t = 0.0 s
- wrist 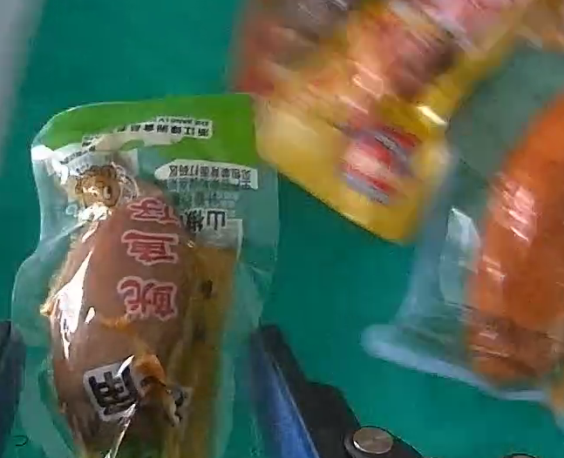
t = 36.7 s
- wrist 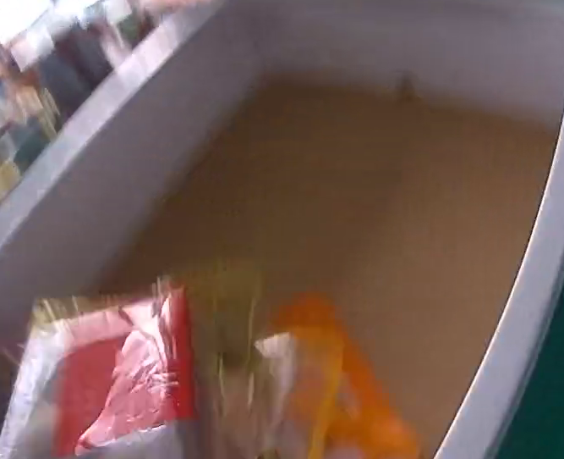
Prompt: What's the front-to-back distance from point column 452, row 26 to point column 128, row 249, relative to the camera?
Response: Depth-wise, point column 128, row 249 exceeds point column 452, row 26 by 5.3 centimetres.

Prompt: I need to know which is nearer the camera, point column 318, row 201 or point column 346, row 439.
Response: When point column 318, row 201 and point column 346, row 439 are compared by distance to the camera, the closer is point column 346, row 439.

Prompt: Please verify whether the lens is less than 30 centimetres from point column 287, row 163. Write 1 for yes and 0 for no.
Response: 0

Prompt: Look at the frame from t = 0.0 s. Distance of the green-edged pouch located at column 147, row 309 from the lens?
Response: The distance between the lens and the green-edged pouch located at column 147, row 309 is 10.4 centimetres.

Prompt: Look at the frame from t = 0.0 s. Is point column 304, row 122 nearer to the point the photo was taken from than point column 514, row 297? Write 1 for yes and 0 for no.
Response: 0

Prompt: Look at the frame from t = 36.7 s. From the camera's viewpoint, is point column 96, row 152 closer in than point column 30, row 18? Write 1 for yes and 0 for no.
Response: 1

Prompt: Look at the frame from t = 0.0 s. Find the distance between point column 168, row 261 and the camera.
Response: The depth of point column 168, row 261 is 11.1 centimetres.

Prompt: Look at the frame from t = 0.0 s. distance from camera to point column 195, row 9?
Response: By my estimate, point column 195, row 9 is 23.3 centimetres from the camera.

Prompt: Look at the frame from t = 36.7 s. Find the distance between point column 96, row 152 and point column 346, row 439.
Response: Going straight from point column 96, row 152 to point column 346, row 439 covers 27.1 centimetres.

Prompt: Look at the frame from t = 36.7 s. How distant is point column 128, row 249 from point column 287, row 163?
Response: The vector from point column 287, row 163 to point column 128, row 249 has a length of 14.1 centimetres.

